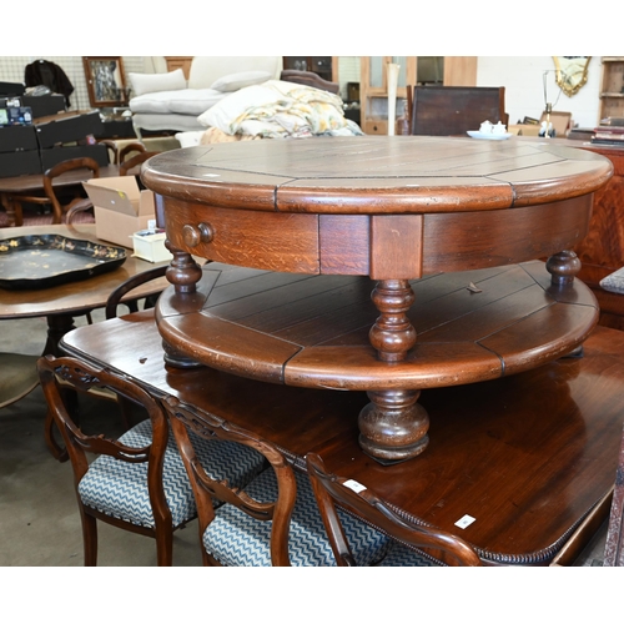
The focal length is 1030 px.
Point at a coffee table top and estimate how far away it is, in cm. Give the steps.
Location: (377, 174)
Edge pixels: (145, 177), (609, 174)
Size in the image = √((609 − 145)² + (177 − 174)²) = 464 px
True size ≈ 111.9 cm
Distance = focal length × true size ÷ size in the image = 1030 × 111.9 ÷ 464 = 248.4 cm
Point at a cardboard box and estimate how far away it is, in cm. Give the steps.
Location: (120, 207)
Edge pixels: (102, 177), (131, 246)
Size in the image = √((131 − 102)² + (246 − 177)²) = 75 px
True size ≈ 29.8 cm
Distance = focal length × true size ÷ size in the image = 1030 × 29.8 ÷ 75 = 409.3 cm
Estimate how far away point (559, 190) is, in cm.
238.7
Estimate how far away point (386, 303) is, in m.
2.38
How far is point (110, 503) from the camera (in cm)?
275.3
